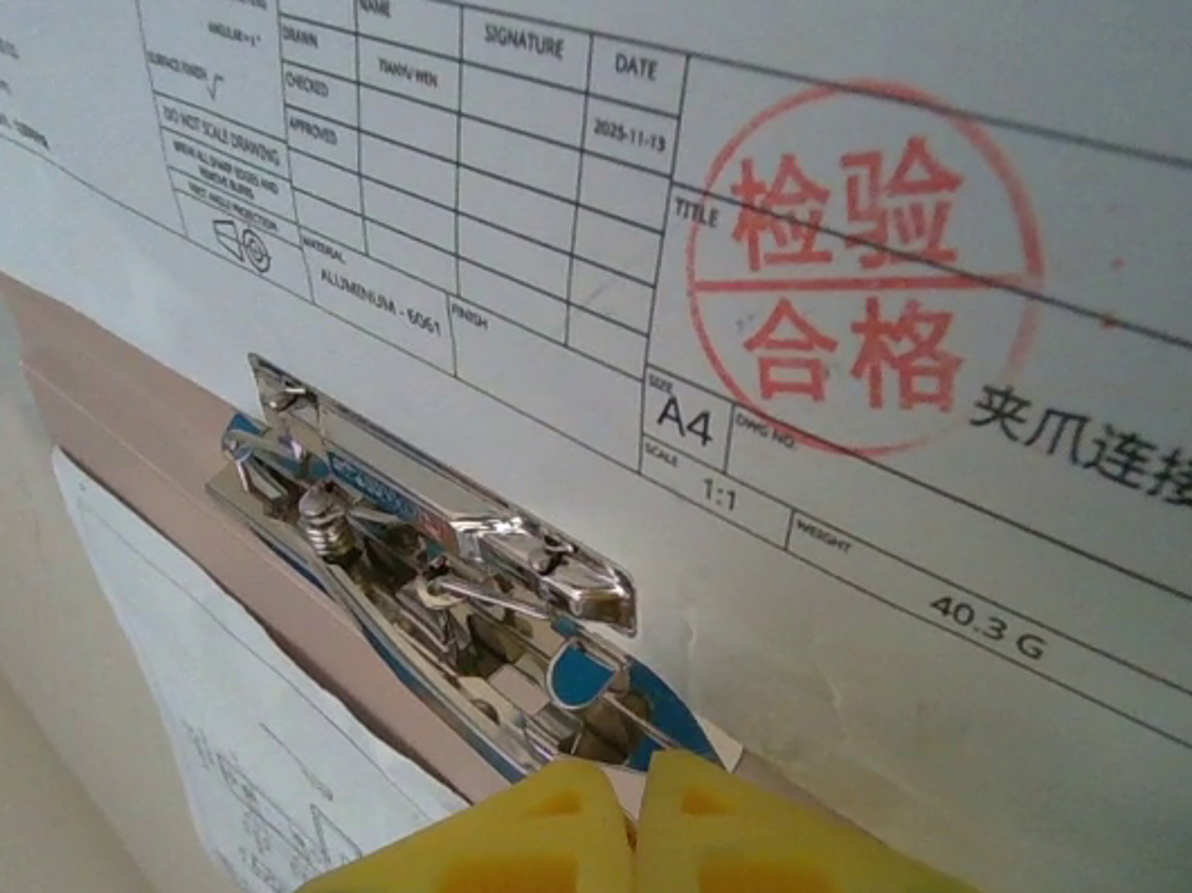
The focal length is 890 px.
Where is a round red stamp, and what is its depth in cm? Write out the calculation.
Pixel: (869, 255)
Endpoints: (776, 103), (947, 428)
Size in the image = √((947 - 776)² + (428 - 103)²) = 367 px
Real size ≈ 2.3 cm
Distance from the camera = focal length × real size / size in the image = 890 × 2.3 / 367 = 5.6 cm
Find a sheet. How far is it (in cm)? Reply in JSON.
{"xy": [889, 293], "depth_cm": 5.4}
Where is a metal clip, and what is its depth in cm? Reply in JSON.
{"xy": [484, 608], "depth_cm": 10.7}
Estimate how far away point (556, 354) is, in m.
0.08
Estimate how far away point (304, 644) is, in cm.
16.4
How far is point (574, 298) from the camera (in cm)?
7.3
